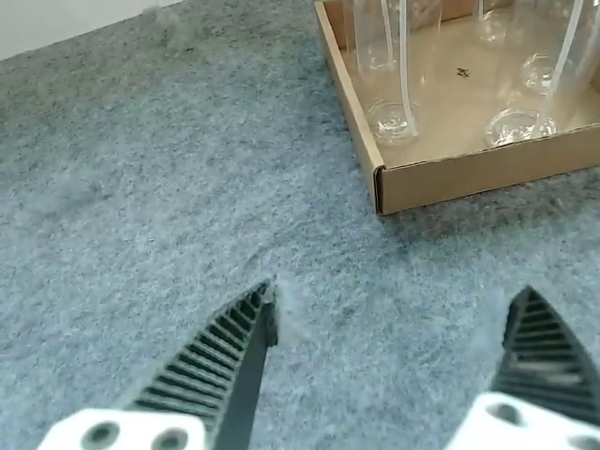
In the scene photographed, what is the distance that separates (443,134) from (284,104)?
108 mm

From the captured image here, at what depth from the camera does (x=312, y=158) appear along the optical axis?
0.862 ft

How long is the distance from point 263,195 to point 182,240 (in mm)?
54

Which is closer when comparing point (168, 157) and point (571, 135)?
point (571, 135)

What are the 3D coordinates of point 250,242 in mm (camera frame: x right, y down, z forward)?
(-28, 11, 238)

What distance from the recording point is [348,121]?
25.4 cm

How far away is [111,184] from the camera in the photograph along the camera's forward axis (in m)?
0.281

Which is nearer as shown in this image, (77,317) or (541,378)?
(541,378)

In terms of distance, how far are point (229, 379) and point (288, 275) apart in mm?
135

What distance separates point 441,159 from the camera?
19.6cm

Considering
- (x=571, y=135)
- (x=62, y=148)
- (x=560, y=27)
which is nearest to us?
(x=571, y=135)

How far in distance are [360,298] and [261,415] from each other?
7.1 cm

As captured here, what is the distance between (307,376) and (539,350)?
0.399ft

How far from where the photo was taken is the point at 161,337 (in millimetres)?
218

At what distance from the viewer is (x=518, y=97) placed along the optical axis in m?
0.258

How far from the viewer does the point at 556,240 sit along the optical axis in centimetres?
20.8

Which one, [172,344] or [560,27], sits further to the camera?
[560,27]

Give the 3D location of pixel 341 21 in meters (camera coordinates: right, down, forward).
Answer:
(0.028, -0.138, 0.290)

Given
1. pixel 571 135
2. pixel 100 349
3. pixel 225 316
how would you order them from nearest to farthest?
pixel 225 316 → pixel 571 135 → pixel 100 349

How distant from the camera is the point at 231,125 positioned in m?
0.292

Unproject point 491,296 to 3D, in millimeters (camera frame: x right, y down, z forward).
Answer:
(90, 34, 199)

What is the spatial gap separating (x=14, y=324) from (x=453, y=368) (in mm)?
232

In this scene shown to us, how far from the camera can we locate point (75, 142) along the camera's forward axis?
30.9 centimetres
